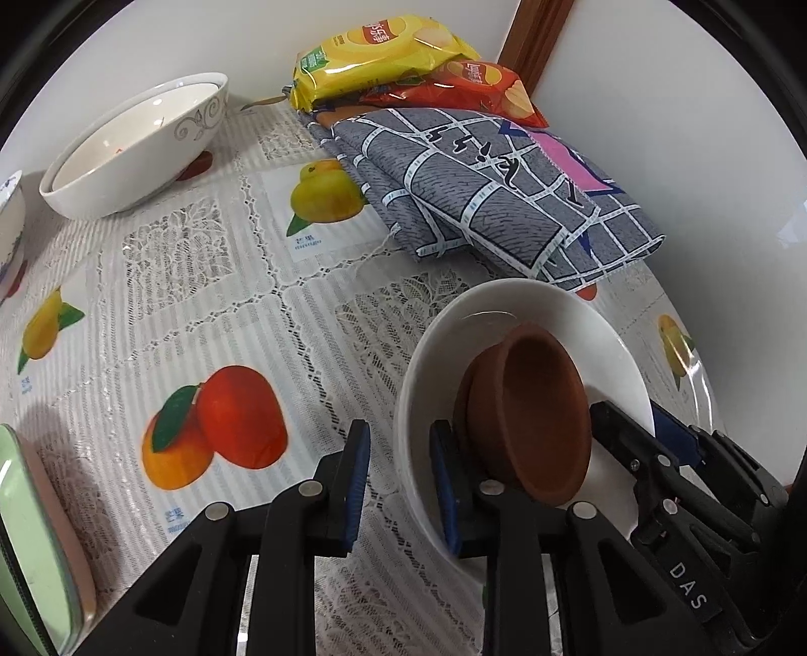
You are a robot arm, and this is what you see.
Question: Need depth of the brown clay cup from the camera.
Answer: About 12.1 cm.

